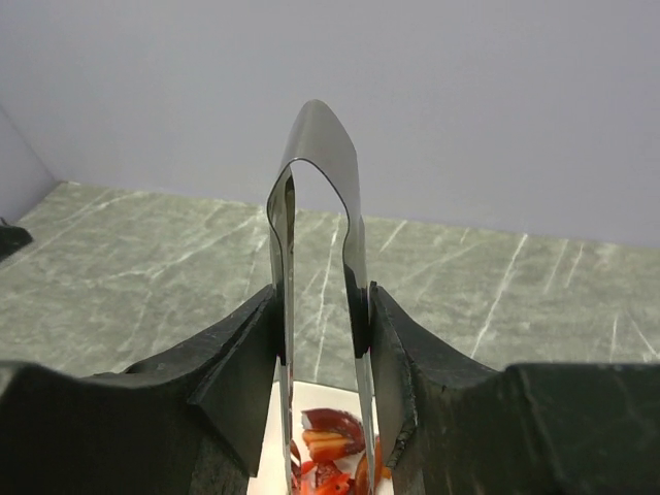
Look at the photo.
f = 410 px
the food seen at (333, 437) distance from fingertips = 23.4 centimeters
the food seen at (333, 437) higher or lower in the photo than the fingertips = lower
